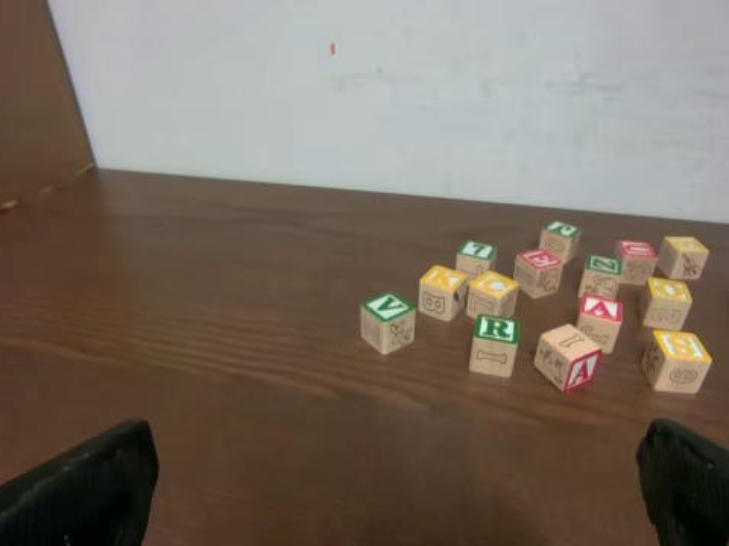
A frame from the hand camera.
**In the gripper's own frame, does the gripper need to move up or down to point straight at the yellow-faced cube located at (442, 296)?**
The gripper should go down.

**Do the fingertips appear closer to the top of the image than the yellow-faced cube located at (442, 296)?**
No.

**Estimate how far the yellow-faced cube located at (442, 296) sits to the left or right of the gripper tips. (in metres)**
Maybe 0.039 m right.

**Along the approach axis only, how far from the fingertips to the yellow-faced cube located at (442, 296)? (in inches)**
Still 10.7 in.

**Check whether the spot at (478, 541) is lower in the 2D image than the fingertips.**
Yes.

